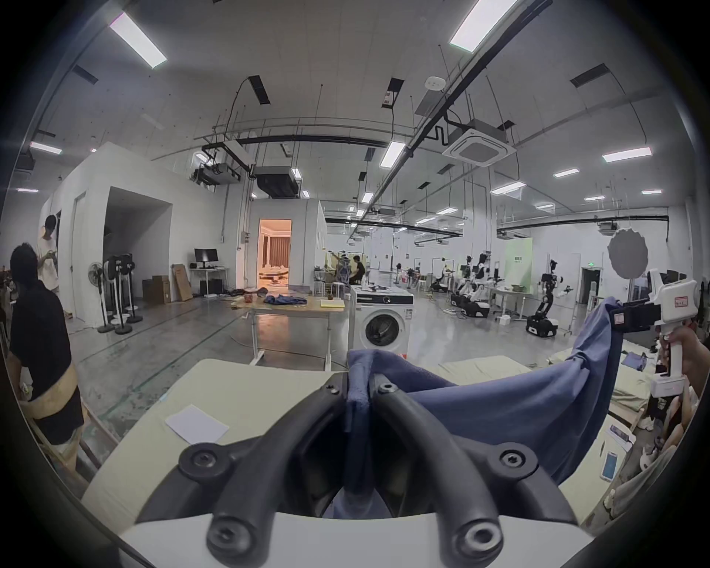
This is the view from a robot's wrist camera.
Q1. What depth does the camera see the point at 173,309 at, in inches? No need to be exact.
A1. 130 inches

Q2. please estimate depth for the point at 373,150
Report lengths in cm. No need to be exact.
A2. 669 centimeters

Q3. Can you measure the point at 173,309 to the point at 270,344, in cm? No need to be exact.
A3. 279 centimeters

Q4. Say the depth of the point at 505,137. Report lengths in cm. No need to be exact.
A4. 241 centimeters

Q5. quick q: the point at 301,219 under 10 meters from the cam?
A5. yes

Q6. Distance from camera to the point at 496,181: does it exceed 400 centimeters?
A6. yes

